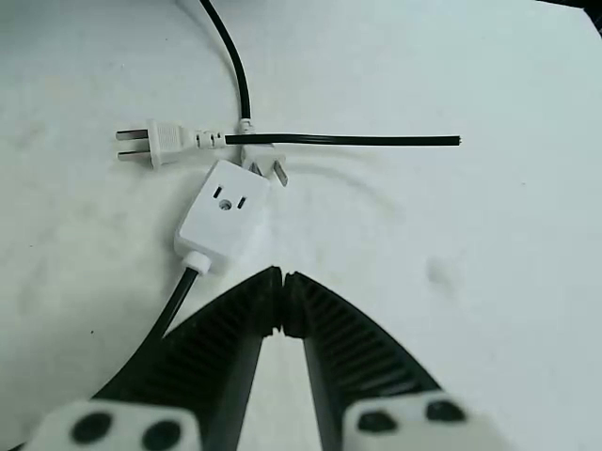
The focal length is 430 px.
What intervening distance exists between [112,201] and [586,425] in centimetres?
25.1

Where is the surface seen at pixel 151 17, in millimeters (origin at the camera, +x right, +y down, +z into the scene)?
(-89, -127, 265)

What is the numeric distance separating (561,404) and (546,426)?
0.050 ft

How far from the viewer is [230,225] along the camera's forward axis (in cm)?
18.6

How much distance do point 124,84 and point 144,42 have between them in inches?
1.44

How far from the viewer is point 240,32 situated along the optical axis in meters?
0.28

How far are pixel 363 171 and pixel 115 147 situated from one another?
13.4cm

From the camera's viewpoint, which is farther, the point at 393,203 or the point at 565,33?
the point at 565,33

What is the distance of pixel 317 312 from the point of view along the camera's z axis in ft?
0.38

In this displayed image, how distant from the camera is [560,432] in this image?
0.657ft

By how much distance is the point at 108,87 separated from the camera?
229mm

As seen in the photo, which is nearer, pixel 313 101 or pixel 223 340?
pixel 223 340

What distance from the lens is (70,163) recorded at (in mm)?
201

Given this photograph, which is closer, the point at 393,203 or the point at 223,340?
the point at 223,340

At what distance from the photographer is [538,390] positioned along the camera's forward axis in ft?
0.68

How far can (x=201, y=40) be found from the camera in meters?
0.27

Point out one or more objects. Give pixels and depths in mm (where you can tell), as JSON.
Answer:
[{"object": "loose plug", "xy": [154, 142], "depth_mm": 204}, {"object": "black cable", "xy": [338, 140]}]

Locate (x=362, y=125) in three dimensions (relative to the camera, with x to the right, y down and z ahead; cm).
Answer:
(4.2, -6.1, 26.8)
